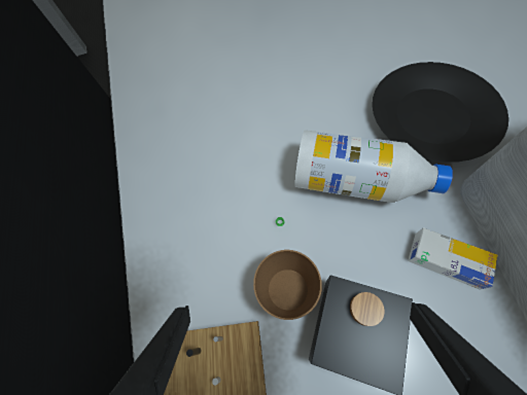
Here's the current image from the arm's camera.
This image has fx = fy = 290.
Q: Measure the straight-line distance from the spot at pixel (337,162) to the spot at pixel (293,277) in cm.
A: approx. 12.9 centimeters
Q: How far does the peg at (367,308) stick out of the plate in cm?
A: approx. 0.9 centimeters
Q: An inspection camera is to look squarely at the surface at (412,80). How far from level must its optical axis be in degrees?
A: approx. 66 degrees
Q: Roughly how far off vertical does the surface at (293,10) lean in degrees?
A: approx. 90 degrees
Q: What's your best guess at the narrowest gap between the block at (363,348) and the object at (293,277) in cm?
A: approx. 0.6 centimeters
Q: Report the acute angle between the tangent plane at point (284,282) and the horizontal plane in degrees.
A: approx. 0 degrees
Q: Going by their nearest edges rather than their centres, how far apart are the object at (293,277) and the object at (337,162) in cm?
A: approx. 7.9 centimeters
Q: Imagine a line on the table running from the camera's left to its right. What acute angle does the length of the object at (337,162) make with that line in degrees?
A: approx. 13 degrees
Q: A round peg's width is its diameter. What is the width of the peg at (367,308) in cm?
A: approx. 2.7 centimeters
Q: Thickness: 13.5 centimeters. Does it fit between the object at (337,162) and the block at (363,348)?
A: no
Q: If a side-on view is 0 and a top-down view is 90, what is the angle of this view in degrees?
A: approx. 65 degrees
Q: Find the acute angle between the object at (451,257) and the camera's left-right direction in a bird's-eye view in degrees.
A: approx. 25 degrees
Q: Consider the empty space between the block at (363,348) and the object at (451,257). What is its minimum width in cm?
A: approx. 4.5 centimeters
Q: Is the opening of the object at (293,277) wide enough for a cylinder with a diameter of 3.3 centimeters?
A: yes
